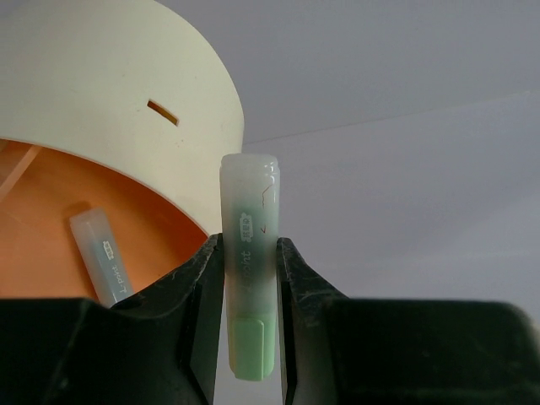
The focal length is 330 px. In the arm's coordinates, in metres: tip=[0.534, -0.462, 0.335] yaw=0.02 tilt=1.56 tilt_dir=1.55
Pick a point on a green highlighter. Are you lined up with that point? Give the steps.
Green highlighter: pixel (248, 176)
Spot straight below the gripper: (40, 274)
Gap right in the image ≈ -0.034 m (measured in the arm's xy plane; from this camera angle, the point appears right of the landing spot)
Gap up in the image ≈ 0.008 m
Image right, in the arm's axes = (cos(yaw), sin(yaw)) = (cos(0.02), sin(0.02)) = (1.000, 0.020)
Image up, in the arm's axes = (-sin(yaw), cos(yaw)) = (-0.020, 1.000)
Move = gap right * image right + gap up * image up = -0.034 * (1.000, 0.020) + 0.008 * (-0.020, 1.000) = (-0.034, 0.007) m
Goal = tip + move = (0.534, -0.462) + (-0.034, 0.007) = (0.500, -0.455) m
Length of the move = sqrt((-0.034)^2 + 0.007^2) = 0.035 m
Lined up (within 0.02 m)? 0.035 >= 0.02, so no
